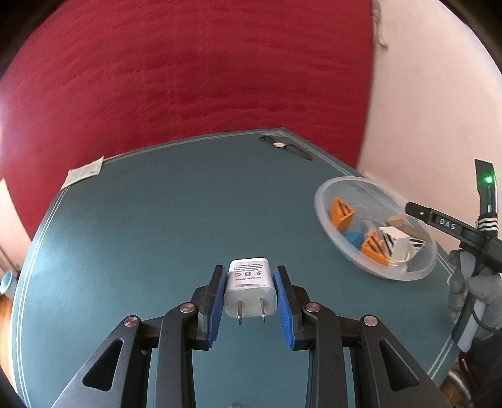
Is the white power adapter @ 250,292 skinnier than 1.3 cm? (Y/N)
N
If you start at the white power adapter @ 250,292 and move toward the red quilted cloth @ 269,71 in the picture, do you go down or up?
up
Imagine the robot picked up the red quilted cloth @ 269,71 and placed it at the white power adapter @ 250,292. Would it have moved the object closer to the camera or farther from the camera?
closer
